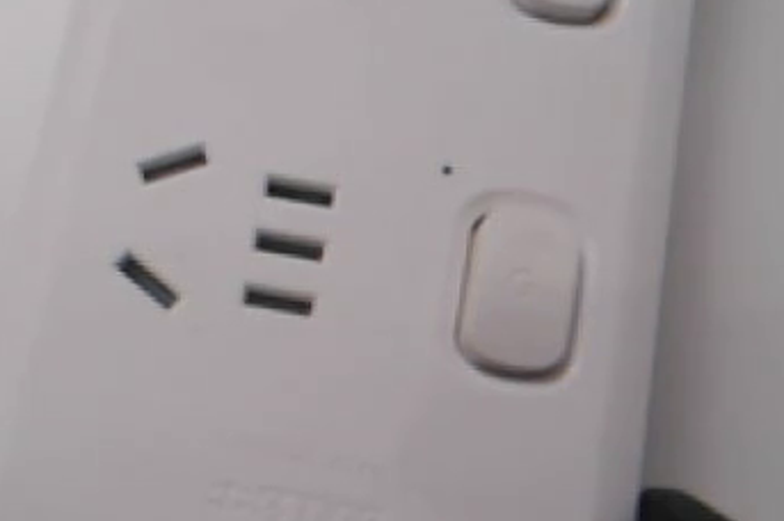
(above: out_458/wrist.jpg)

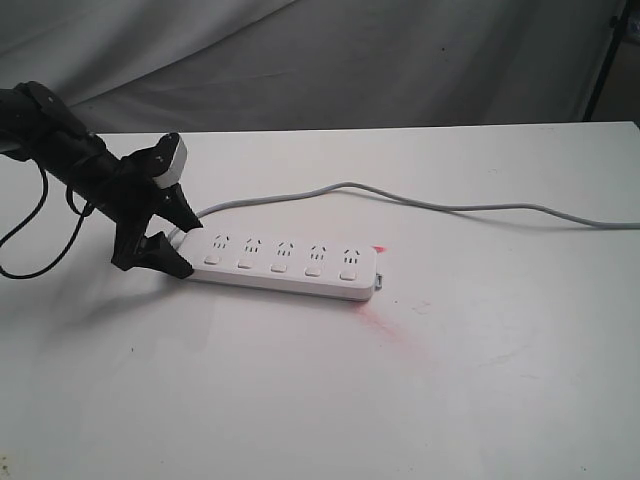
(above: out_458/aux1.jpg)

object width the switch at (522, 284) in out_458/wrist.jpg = 12 mm
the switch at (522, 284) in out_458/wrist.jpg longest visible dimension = 19 mm
